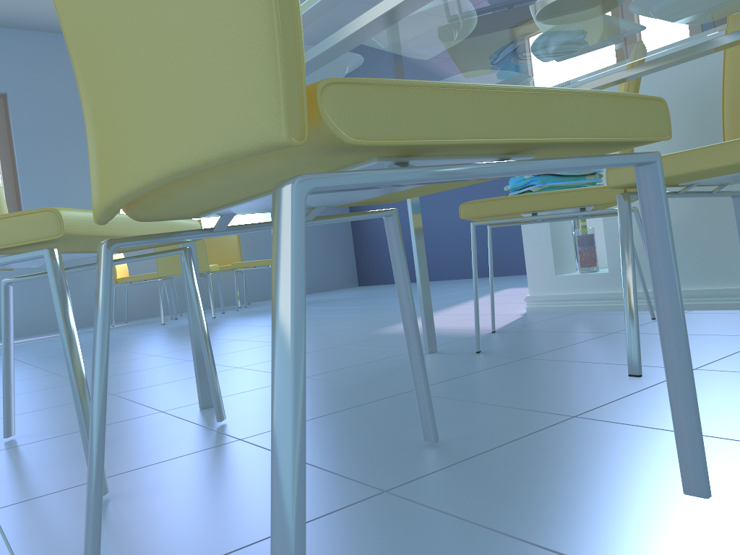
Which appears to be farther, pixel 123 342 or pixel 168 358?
pixel 123 342

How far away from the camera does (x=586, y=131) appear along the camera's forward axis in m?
0.51

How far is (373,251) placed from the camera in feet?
22.4

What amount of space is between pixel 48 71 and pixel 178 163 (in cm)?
582

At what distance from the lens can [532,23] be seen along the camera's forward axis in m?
0.94

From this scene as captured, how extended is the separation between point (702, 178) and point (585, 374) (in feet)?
1.34

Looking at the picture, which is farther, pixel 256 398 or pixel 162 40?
pixel 256 398

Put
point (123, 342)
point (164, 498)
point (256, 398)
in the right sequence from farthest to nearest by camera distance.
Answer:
point (123, 342), point (256, 398), point (164, 498)

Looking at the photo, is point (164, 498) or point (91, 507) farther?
point (164, 498)

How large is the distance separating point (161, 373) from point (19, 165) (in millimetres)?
4100

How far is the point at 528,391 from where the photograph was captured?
3.72 feet

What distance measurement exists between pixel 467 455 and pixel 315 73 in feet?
2.11

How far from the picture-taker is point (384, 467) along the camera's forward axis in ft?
2.67

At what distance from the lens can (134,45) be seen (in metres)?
0.45

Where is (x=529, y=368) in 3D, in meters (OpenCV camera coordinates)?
(0.33, 0.19, 1.34)

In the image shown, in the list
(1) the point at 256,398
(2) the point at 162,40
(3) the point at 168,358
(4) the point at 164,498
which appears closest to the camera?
(2) the point at 162,40

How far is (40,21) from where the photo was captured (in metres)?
5.15

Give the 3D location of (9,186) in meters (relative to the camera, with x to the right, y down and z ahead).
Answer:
(-2.93, -0.74, 5.20)

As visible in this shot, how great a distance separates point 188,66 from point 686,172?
34.4 inches

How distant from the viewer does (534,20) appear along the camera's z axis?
0.92 m

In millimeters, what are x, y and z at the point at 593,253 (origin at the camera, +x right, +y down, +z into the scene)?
(773, -84, 2214)

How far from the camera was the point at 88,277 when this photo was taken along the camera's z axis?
5.47 meters

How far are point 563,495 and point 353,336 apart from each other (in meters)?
1.69
